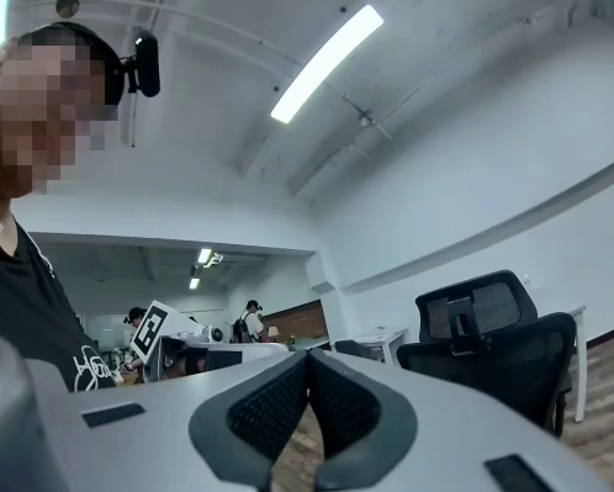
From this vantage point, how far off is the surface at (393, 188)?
That's 207.3 cm.
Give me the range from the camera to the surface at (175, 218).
It's about 170.8 cm away.
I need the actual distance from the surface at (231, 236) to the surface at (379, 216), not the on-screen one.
About 178.1 cm.
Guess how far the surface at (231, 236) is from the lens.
It's roughly 203.3 cm from the lens.
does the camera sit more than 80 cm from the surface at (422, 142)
Yes
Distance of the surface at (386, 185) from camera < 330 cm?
Yes
